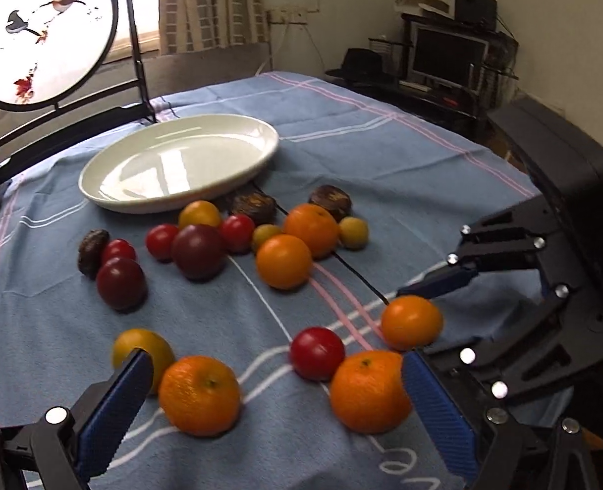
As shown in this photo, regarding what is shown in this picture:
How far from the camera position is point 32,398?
0.413 feet

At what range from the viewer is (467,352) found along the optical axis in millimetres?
131

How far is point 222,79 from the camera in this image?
1.151m

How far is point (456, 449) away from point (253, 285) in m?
0.175

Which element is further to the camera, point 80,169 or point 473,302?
point 80,169

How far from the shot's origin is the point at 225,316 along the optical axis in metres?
0.194

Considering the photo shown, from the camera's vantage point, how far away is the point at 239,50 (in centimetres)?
109.9

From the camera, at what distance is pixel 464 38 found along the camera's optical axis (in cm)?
106.2

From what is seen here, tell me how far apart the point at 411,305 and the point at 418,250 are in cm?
9.3

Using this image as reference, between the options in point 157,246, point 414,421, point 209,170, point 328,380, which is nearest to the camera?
point 414,421

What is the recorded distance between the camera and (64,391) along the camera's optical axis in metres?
0.137

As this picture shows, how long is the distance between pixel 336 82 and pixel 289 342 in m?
1.496

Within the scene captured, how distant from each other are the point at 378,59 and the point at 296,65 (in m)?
0.385

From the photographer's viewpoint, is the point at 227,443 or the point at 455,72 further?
the point at 455,72

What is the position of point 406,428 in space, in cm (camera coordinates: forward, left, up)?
(13.0, -5.7, -9.3)

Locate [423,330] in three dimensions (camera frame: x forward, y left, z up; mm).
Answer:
(161, -71, -48)

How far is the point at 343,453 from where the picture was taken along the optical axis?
121 millimetres
